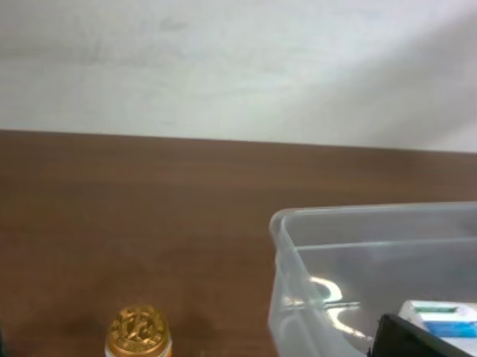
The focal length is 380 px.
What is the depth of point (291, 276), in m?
0.230
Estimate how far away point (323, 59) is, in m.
0.569
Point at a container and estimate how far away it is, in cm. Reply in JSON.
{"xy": [368, 258], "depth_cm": 33.5}
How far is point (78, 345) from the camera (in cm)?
29.3
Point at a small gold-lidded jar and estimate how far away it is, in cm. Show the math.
Pixel: (138, 342)
Endpoints: (106, 351), (170, 351)
Size in pixels = 170 - 106 = 64 px
Real size ~ 4.1 cm
Distance = focal length * real size / size in pixels = 380 * 4.1 / 64 = 24.3 cm
